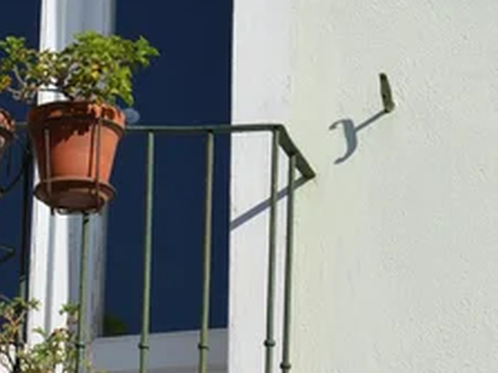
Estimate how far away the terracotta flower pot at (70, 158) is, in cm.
1061.6
